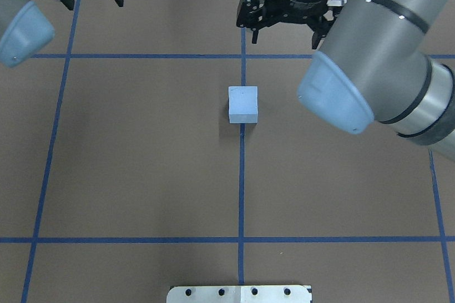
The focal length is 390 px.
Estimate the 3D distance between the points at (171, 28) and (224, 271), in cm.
55.0
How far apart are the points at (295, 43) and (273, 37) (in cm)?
5.3
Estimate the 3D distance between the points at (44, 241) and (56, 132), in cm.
22.0
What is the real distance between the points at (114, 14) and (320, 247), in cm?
70.4
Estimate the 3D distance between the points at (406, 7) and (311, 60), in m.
0.585
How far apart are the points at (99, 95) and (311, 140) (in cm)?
47.7
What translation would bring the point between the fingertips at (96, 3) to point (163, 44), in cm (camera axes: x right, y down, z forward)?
7.0, 4.0, 21.4
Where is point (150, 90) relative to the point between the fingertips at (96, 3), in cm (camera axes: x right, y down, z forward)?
5.1, 15.0, 17.3
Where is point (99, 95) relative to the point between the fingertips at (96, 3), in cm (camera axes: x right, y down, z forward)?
-6.2, 16.1, 16.6
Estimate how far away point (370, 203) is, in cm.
78.8
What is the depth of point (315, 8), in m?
0.463
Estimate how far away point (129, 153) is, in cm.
81.8
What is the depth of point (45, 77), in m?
0.871
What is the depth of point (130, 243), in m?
0.753
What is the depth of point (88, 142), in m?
0.822
